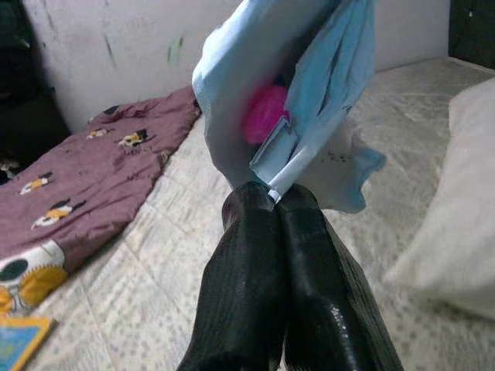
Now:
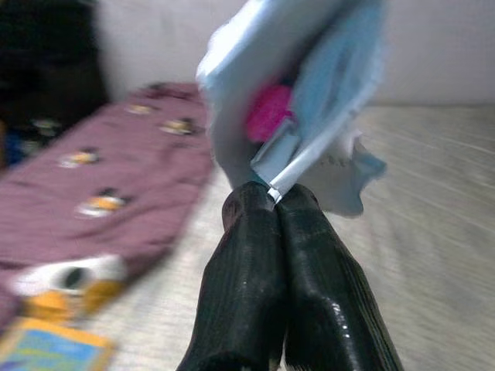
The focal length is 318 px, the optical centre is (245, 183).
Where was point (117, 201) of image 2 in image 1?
[68, 209]
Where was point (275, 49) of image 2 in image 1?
moved
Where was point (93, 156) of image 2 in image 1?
[49, 179]
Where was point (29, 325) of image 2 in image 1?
out of view
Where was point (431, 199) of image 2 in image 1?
[367, 142]
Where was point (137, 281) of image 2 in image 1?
[83, 266]
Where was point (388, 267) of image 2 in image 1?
hidden
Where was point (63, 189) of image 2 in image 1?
[16, 211]
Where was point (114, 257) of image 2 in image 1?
[52, 243]
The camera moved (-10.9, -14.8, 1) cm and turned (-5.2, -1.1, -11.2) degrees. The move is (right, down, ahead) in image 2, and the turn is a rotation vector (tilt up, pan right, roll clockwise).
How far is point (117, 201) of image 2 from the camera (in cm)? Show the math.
Same point in image 1: (68, 209)
Lens distortion: small
With the camera's turn undone = (68, 209) rotated by (5.2, 1.1, 11.2) degrees = (77, 146)
Disparity in y = 146 − 201 = -55 px
Pixels from centre = 146 − 183 = -37 px
Depth = (focal length × move down − pixels from centre × move ahead) / disparity = (318 × (-14.8) − (-37) × 1) / (-55) = (-4706.4 − (-37)) / (-55) = -4669.4 / (-55) = 84.9 cm
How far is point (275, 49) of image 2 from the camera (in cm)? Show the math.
Same point in image 1: it moved, so can't triangulate
Depth ≈ 8.9 cm
